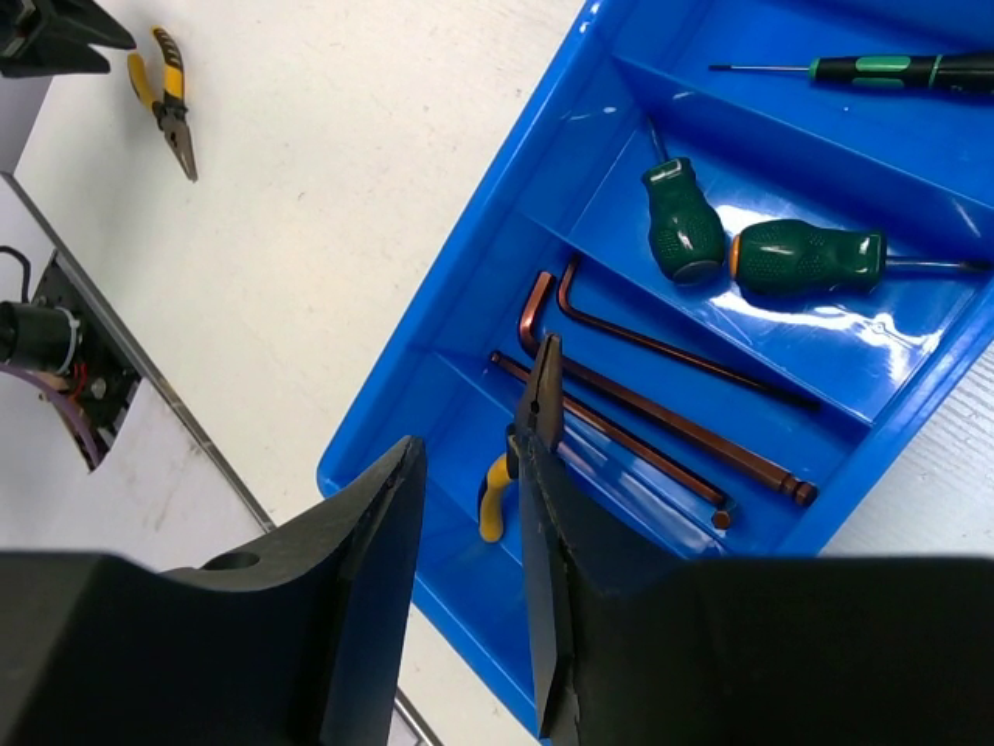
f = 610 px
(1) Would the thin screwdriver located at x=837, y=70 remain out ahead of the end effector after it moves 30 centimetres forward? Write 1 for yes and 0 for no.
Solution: 0
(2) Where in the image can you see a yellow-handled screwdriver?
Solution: Yellow-handled screwdriver not visible.
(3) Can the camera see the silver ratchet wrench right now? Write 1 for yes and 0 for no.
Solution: 0
